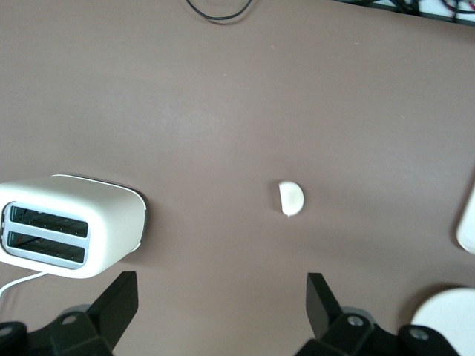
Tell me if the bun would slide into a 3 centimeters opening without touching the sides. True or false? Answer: false
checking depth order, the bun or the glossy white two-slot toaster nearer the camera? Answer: the glossy white two-slot toaster
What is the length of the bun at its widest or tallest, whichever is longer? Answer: 6.4 centimeters
